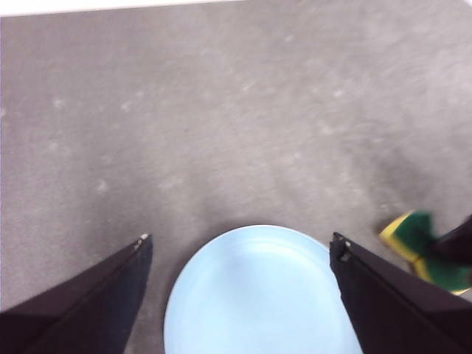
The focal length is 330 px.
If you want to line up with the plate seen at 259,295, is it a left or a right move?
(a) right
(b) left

a

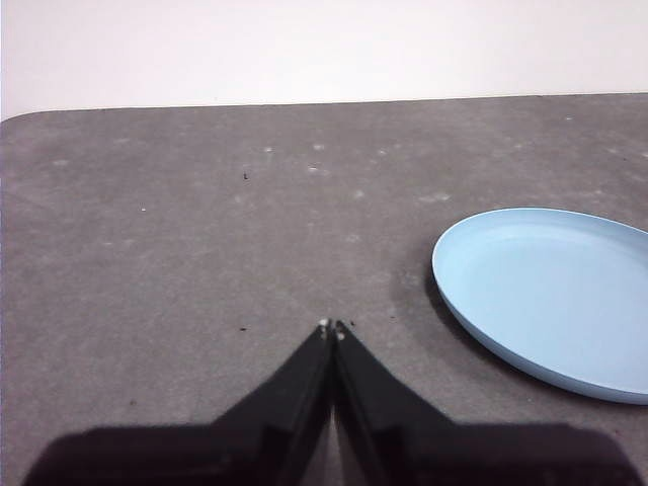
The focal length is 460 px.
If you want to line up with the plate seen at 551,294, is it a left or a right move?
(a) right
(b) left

a

